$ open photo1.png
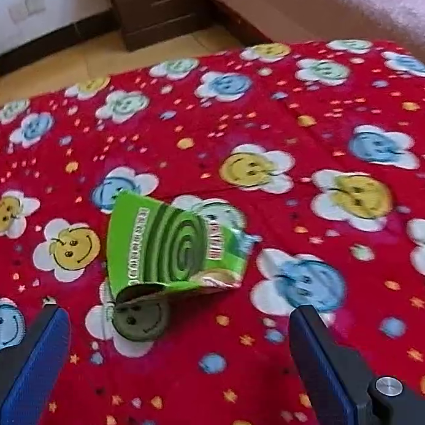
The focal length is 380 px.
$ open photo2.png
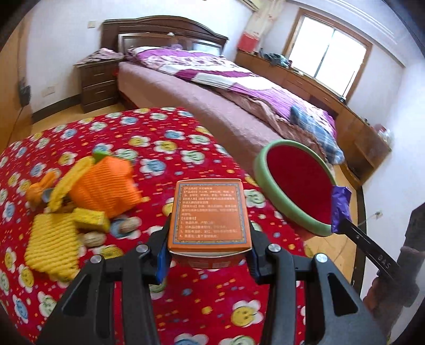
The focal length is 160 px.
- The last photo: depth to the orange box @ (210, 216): 91 mm
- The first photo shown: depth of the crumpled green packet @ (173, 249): 166 mm
